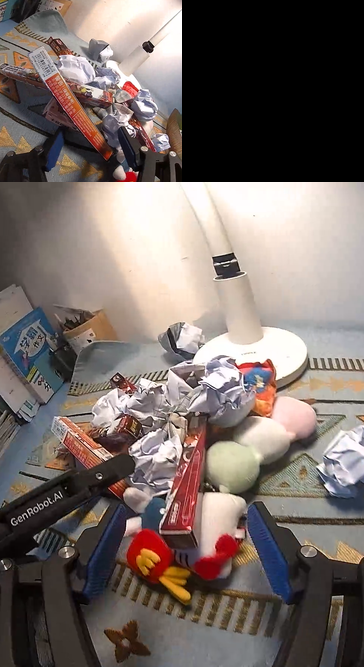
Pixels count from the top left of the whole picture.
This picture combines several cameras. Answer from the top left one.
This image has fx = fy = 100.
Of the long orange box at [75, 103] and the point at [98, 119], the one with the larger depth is the point at [98, 119].
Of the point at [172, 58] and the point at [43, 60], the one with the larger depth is the point at [172, 58].
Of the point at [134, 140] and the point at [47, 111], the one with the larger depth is the point at [47, 111].
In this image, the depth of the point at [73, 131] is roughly 0.13 meters.
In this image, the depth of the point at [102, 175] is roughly 0.11 meters.
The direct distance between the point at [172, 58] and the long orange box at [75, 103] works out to 0.44 meters.
